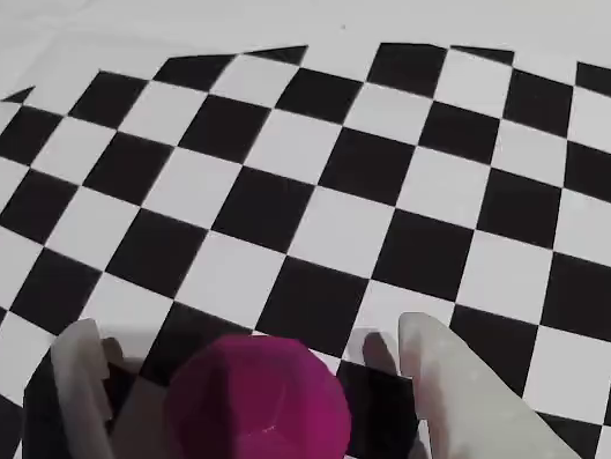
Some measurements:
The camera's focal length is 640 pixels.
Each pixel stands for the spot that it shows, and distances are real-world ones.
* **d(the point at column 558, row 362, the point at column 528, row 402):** 0.5 inches.
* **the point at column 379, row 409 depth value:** 5.0 inches.
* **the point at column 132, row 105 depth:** 6.9 inches.
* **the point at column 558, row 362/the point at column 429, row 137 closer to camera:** The point at column 558, row 362.
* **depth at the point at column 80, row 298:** 5.6 inches.
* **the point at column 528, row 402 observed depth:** 4.9 inches.
